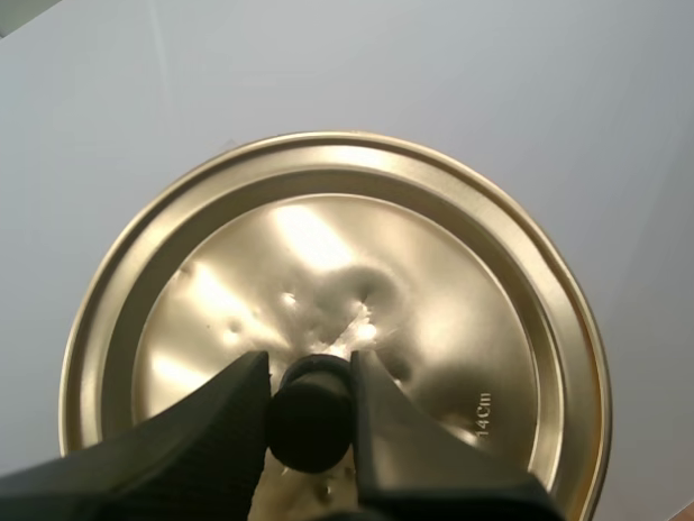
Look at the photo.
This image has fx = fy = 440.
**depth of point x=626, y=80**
39.8 cm

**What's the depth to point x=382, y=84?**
38.6 cm

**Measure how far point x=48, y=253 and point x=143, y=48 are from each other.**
21.8 cm

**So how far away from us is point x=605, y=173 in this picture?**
41.3 cm

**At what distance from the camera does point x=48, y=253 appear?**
43.0 cm

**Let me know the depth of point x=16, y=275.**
43.5 cm

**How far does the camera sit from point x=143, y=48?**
41.2 cm

